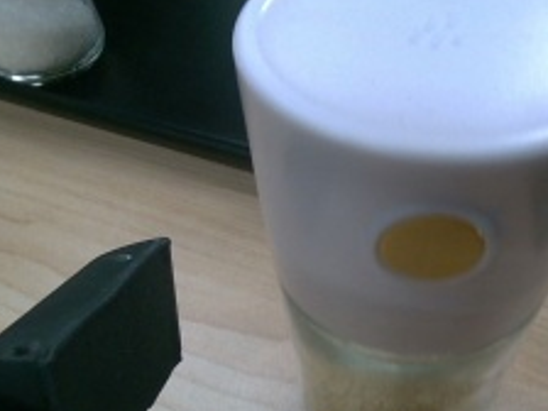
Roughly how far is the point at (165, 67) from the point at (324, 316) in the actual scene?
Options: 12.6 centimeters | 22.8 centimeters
22.8 centimeters
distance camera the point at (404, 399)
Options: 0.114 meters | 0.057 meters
0.114 meters
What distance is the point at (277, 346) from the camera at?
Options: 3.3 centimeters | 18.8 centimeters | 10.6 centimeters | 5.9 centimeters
18.8 centimeters
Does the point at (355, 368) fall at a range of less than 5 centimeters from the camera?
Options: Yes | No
No
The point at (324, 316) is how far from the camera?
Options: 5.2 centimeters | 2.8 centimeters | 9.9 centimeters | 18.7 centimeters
9.9 centimeters
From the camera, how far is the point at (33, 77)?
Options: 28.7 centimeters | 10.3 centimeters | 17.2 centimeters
28.7 centimeters
